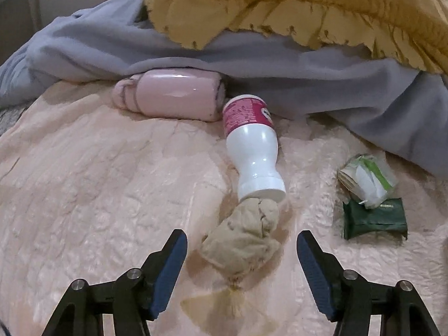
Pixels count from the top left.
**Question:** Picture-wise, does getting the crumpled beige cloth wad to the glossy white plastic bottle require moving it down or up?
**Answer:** up

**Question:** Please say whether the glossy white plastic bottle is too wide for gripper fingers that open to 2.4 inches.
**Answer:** no

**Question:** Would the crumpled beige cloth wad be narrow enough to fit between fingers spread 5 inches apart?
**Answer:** yes

